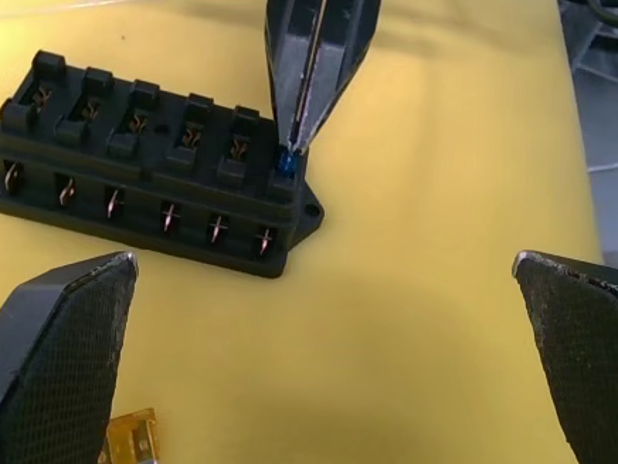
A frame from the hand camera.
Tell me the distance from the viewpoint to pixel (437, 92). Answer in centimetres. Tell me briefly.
Looking through the camera, pixel (437, 92) is about 24.6 centimetres away.
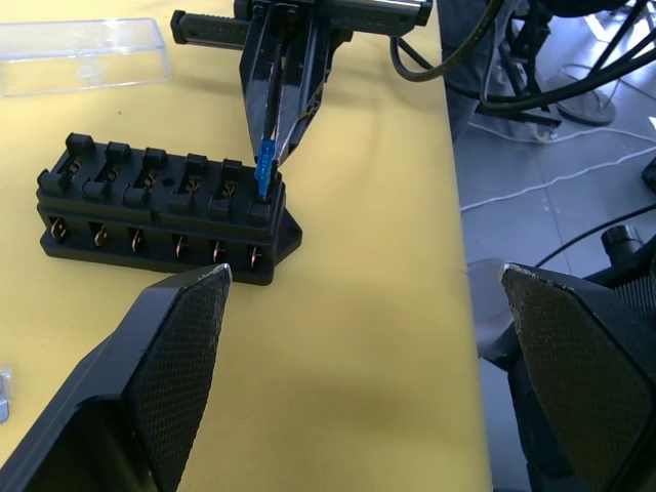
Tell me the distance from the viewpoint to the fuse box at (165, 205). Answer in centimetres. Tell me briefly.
Looking through the camera, the fuse box at (165, 205) is about 15.1 centimetres away.
